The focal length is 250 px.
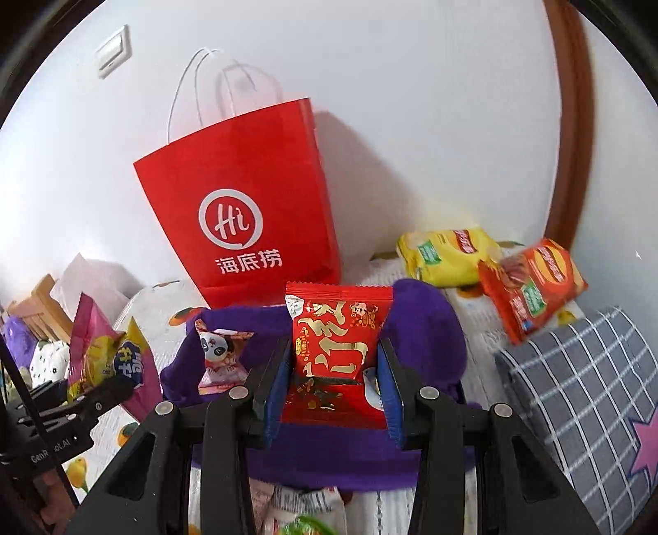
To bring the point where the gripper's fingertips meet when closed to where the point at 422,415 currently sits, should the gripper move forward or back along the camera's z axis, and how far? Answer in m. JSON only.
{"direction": "back", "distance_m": 0.060}

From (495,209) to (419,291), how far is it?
0.864 ft

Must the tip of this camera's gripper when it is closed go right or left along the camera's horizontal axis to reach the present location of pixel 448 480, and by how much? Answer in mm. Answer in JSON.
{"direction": "right", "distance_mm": 26}

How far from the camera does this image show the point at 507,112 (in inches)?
10.72

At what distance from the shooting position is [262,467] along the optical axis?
6.70 inches

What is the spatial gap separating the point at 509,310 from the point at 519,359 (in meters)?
0.07

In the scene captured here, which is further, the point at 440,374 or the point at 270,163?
the point at 270,163

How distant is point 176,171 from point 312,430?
31.9 cm

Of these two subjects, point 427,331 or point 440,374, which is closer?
point 440,374

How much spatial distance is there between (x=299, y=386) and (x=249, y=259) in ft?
0.81

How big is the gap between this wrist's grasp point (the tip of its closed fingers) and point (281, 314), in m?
0.20

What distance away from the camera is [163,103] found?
0.26 meters

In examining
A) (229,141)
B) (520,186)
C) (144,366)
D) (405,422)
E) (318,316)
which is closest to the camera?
(405,422)

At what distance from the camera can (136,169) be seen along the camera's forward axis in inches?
8.86

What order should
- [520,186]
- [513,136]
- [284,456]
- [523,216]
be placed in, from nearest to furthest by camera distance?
1. [284,456]
2. [513,136]
3. [520,186]
4. [523,216]

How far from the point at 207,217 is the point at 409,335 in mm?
281

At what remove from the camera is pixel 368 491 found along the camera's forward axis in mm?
159

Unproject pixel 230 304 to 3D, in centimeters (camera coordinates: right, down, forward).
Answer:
(-16.2, 3.8, 37.7)

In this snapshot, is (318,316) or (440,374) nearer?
(318,316)

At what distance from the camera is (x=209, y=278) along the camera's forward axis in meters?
0.35

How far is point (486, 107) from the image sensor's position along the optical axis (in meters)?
0.27

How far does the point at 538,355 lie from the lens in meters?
0.20

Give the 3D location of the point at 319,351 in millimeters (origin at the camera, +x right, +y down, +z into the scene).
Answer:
(-6, 30, 105)

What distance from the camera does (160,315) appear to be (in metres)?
0.41

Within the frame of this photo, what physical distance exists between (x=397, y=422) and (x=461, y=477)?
0.101 ft

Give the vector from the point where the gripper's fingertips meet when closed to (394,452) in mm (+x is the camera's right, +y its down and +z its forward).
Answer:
(54, 119, 56)

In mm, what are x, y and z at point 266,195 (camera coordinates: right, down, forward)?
(-74, -93, 263)
